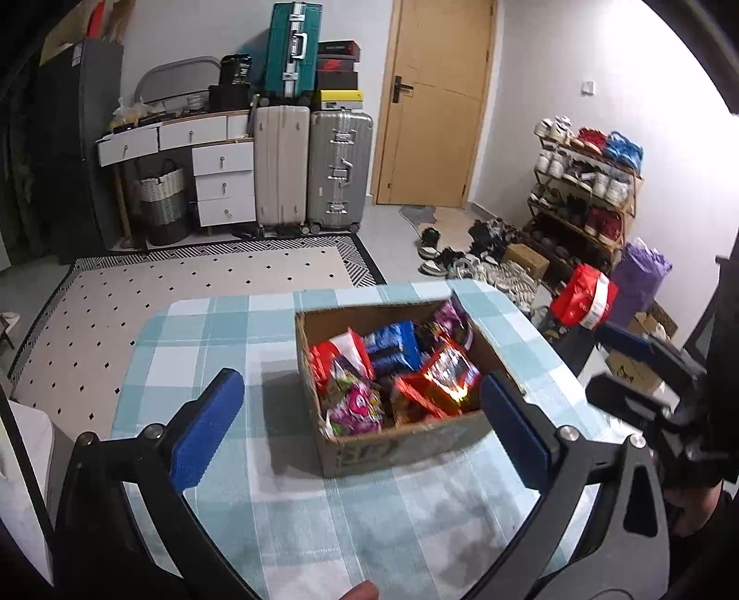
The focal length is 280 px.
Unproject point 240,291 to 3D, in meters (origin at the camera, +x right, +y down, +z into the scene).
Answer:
(-0.533, -0.002, 1.173)

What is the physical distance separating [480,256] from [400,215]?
0.789 m

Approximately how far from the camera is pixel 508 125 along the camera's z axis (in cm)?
184.3

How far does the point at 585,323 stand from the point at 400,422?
941 millimetres

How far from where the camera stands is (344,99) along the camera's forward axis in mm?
1369

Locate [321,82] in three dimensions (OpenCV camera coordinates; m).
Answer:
(-0.229, -1.177, 1.280)

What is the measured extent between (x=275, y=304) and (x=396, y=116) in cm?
196.1

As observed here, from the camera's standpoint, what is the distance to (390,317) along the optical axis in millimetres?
335

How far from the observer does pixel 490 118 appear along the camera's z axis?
2.015m

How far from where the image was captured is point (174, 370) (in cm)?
32.0

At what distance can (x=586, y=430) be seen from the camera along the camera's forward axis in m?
0.288

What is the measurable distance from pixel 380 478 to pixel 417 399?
102mm

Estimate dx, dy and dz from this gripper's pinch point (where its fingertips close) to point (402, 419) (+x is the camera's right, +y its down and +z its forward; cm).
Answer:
(3.9, 8.9, 12.4)

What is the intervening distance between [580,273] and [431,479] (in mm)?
985

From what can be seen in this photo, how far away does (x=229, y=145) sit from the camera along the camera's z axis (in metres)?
1.234

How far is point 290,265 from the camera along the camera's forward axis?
4.542ft

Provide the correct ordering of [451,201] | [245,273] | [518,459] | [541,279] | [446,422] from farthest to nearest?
[451,201], [541,279], [245,273], [446,422], [518,459]

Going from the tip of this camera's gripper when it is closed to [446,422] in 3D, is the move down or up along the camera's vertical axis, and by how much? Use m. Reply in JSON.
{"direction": "down", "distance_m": 0.073}

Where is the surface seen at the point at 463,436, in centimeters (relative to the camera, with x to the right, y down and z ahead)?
(10.3, 14.8, 25.0)

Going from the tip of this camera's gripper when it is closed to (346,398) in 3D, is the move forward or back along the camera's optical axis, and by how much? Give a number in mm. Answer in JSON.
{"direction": "forward", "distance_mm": 103}

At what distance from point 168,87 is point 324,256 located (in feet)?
5.003

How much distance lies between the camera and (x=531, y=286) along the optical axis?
1.298m

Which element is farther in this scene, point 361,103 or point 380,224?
point 380,224

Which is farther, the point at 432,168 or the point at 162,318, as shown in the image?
the point at 432,168

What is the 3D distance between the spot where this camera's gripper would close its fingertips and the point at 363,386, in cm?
12.3

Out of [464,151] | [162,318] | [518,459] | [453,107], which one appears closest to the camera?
[518,459]
